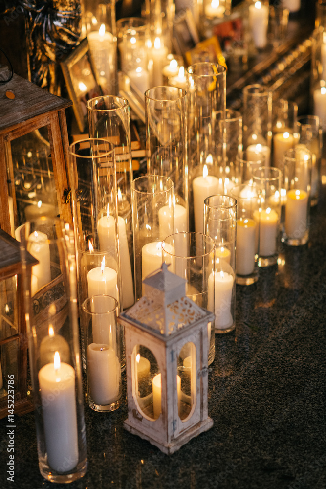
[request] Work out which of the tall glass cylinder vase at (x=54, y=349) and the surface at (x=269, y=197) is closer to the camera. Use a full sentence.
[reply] The nearer to the camera, of the tall glass cylinder vase at (x=54, y=349) and the surface at (x=269, y=197), is the tall glass cylinder vase at (x=54, y=349).
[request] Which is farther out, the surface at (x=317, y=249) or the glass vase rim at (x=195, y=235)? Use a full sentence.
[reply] In terms of distance to the camera, between the surface at (x=317, y=249) and the glass vase rim at (x=195, y=235) the larger belongs to the surface at (x=317, y=249).
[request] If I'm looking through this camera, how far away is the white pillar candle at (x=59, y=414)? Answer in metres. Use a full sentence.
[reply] Measured from the camera, the white pillar candle at (x=59, y=414) is 1.77 m away.
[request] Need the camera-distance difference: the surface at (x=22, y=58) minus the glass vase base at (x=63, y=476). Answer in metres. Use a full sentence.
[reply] Relative to the camera, the surface at (x=22, y=58) is deeper than the glass vase base at (x=63, y=476) by 0.54 m.
